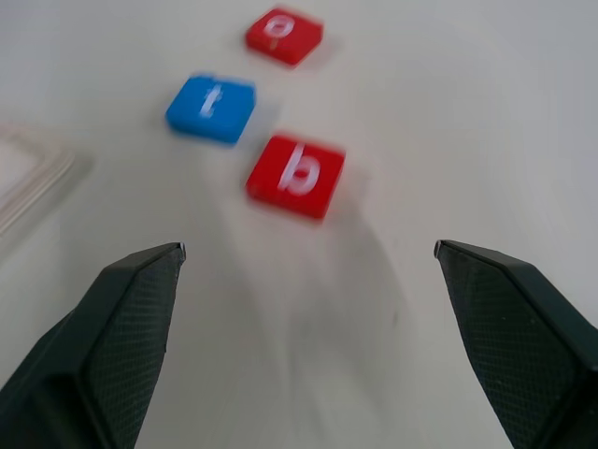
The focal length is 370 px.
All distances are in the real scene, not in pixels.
how far apart pixel column 362, row 395 and pixel column 546, row 406
Reply in plain English. Answer: The distance is about 5.4 cm.
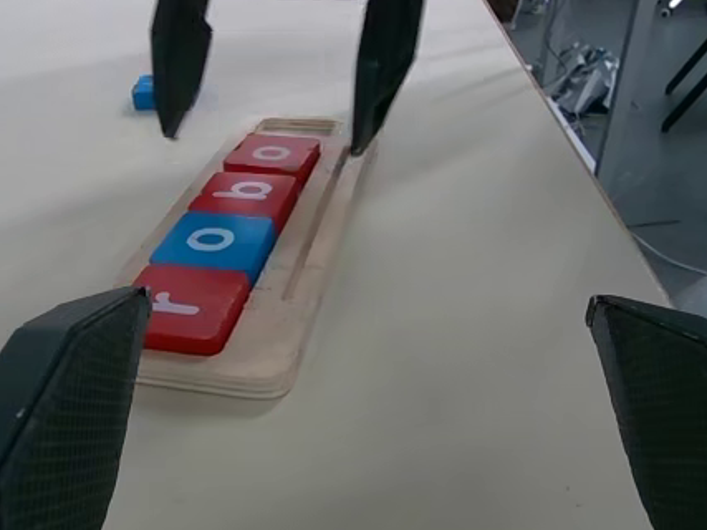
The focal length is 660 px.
how far apart pixel column 186, row 2 and pixel column 17, row 401
Reply in plain English. Answer: The distance is about 17.3 cm.
